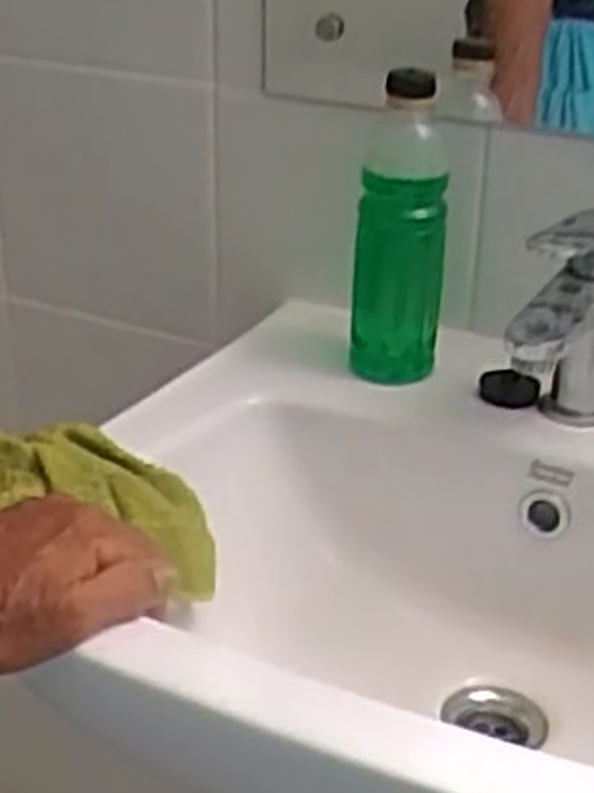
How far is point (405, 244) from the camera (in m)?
0.76
